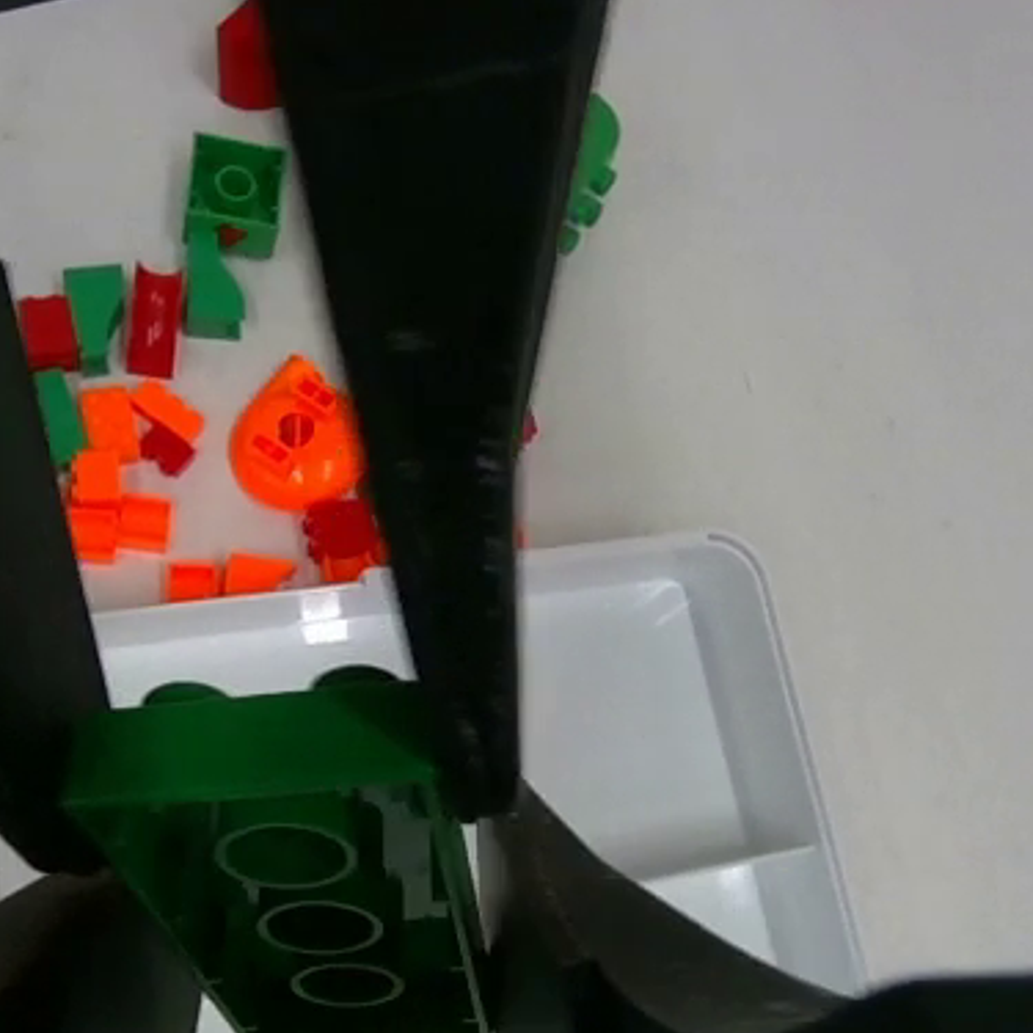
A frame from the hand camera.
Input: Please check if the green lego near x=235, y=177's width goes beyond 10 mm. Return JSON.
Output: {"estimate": true}
